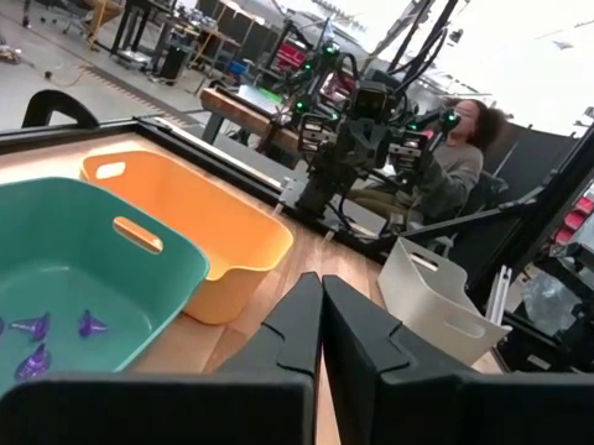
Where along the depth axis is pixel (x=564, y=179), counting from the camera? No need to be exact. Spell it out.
sixty-nine centimetres

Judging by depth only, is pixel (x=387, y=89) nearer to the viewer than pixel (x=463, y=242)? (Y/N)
Y

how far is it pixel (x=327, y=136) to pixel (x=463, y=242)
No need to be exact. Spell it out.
thirty-nine centimetres

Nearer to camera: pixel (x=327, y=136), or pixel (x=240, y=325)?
pixel (x=240, y=325)

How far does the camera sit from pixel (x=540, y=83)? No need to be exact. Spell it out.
four hundred thirty-three centimetres

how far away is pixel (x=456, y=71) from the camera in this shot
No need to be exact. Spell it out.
four hundred sixty-eight centimetres

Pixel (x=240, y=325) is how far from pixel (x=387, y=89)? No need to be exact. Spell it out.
forty centimetres

